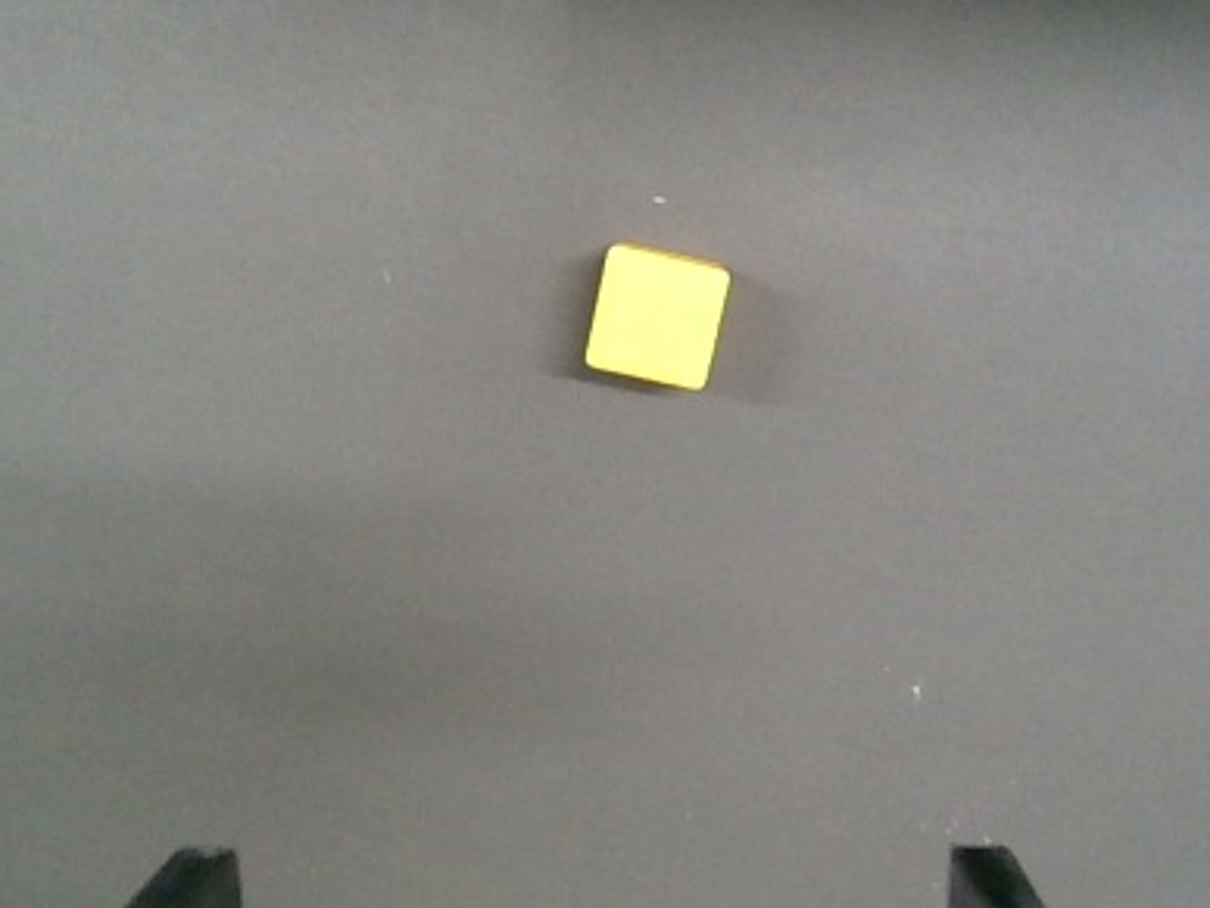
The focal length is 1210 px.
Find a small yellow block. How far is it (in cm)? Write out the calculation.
Position in the image: (659, 304)
Endpoints: (596, 303), (718, 329)
Size in pixels = sqrt((718 - 596)^2 + (329 - 303)^2) = 125 px
True size ≈ 5.0 cm
Depth = focal length * true size / size in pixels = 1210 * 5.0 / 125 = 48.4 cm
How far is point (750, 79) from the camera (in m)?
0.518
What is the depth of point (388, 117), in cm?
52.3
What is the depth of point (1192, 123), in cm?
52.0
